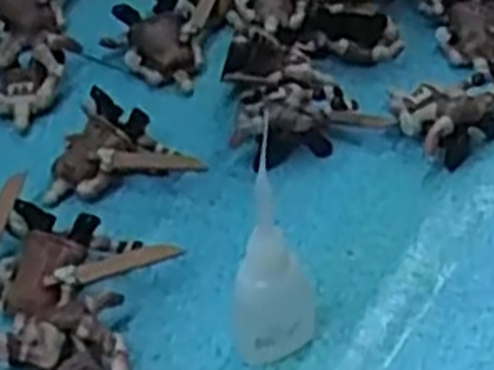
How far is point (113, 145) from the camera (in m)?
0.48
